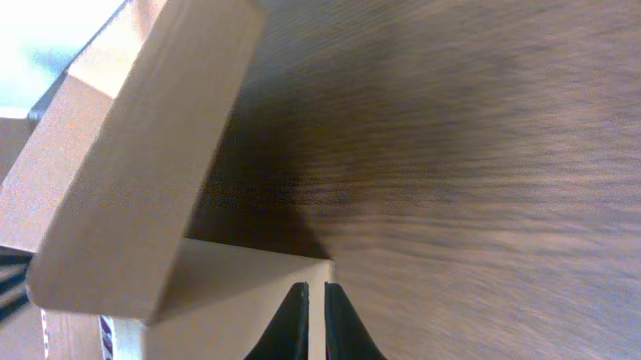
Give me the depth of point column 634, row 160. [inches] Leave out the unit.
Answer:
3.9
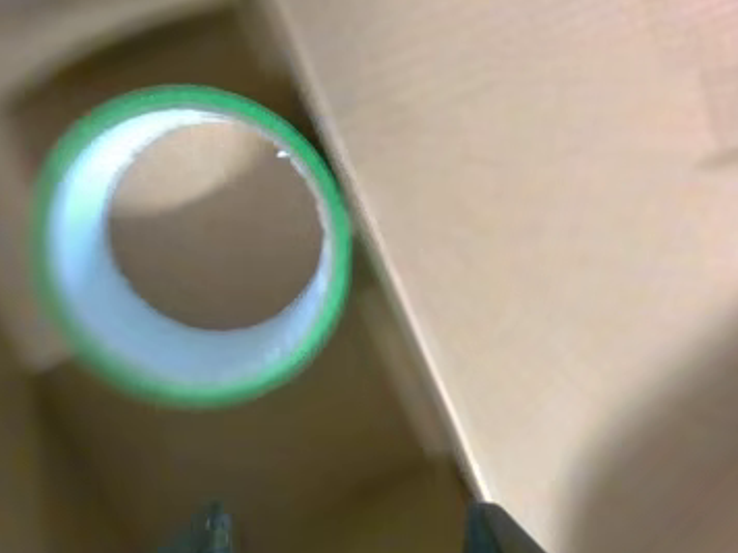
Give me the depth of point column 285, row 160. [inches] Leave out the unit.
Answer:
9.2
